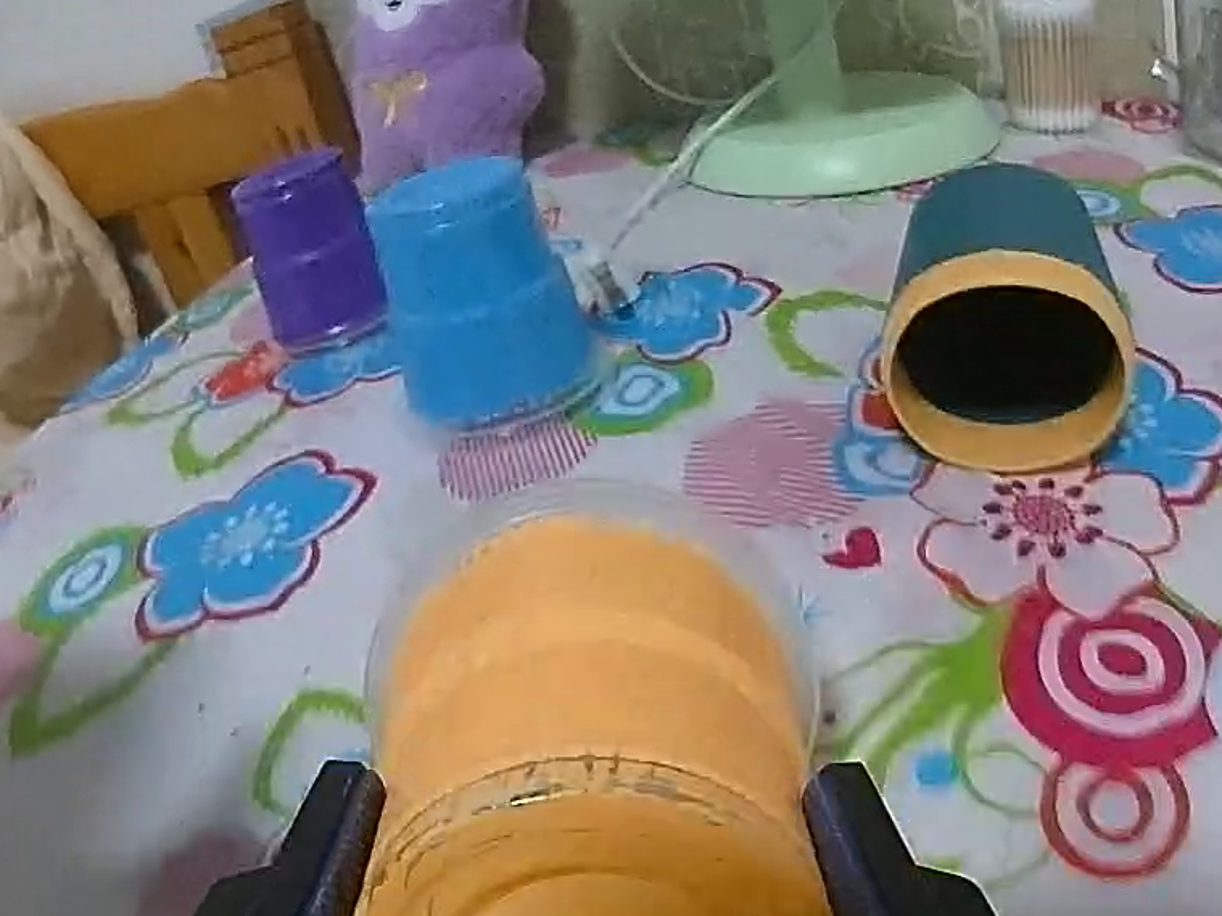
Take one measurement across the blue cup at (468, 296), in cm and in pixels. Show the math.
True size ~ 5.8 cm
Edges: (389, 318), (565, 270)
Apparent size = sqrt((565 - 389)**2 + (318 - 270)**2) = 182 px
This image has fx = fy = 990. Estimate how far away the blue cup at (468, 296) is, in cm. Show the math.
Distance from the camera = focal length * true size / apparent size = 990 * 5.8 / 182 = 31.5 cm
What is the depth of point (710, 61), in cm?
58.5
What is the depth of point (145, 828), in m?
0.218
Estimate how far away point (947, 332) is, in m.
0.282
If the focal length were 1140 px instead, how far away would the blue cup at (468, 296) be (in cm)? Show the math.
Distance from the camera = focal length * true size / apparent size = 1140 * 5.8 / 182 = 36.3 cm
